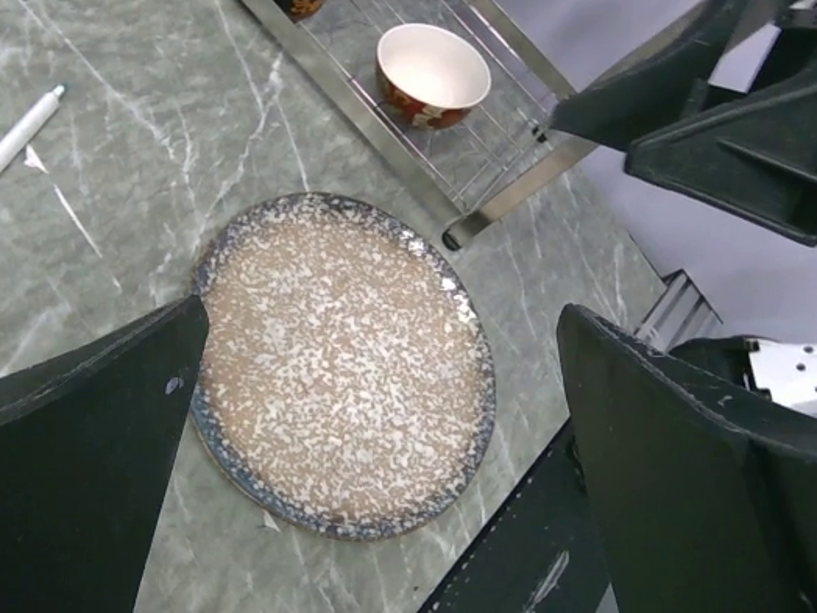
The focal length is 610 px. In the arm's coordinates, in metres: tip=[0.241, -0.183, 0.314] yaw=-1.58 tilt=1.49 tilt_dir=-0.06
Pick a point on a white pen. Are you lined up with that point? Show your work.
White pen: at (10, 145)
Where the gripper would land if lowered vertically: (127, 511)
Error right in the picture: about -0.136 m
Error up in the picture: about 0.213 m
Picture right, in the arm's axes = (cos(yaw), sin(yaw)) = (cos(-1.58), sin(-1.58)) = (-0.009, -1.000)
Picture up, in the arm's axes = (-sin(yaw), cos(yaw)) = (1.000, -0.009)
Move = error right * picture right + error up * picture up = -0.136 * (-0.009, -1.000) + 0.213 * (1.000, -0.009) = (0.214, 0.134) m
New position = tip + move = (0.241, -0.183) + (0.214, 0.134) = (0.455, -0.049) m
Length of the move = sqrt(0.214^2 + 0.134^2) = 0.252 m
Lined up (within 0.02 m)? 0.252 >= 0.02, so no
